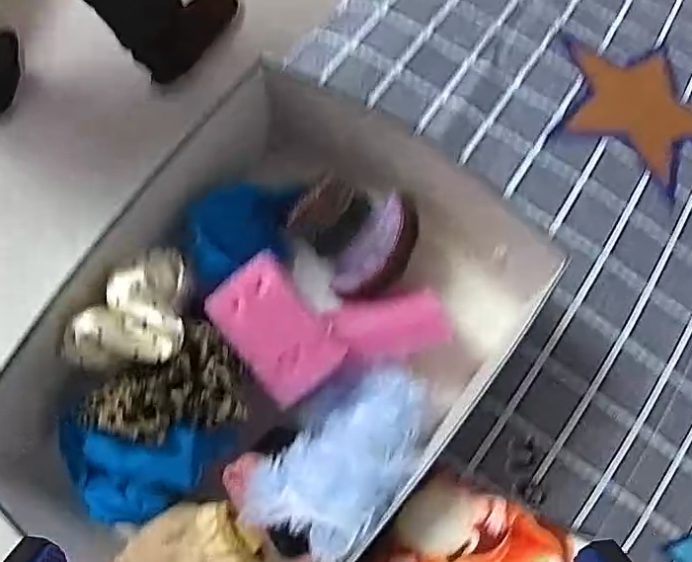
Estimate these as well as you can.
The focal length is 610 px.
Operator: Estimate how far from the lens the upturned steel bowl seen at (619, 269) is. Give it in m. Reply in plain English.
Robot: I don't see any upturned steel bowl in this image.
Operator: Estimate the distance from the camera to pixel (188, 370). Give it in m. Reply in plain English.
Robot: As far as I can tell, pixel (188, 370) is 0.309 meters from the camera.
